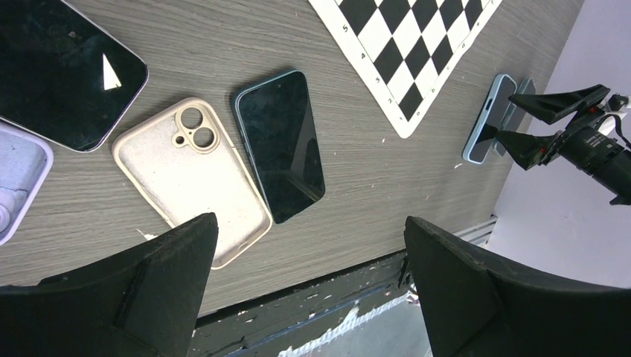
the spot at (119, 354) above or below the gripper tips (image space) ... below
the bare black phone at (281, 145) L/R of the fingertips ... left
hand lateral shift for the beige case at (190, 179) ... 9.7 cm to the left
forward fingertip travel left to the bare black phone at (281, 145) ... 13.2 cm
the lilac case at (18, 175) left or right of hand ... left
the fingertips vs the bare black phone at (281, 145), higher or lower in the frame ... lower
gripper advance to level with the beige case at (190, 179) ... 8.4 cm
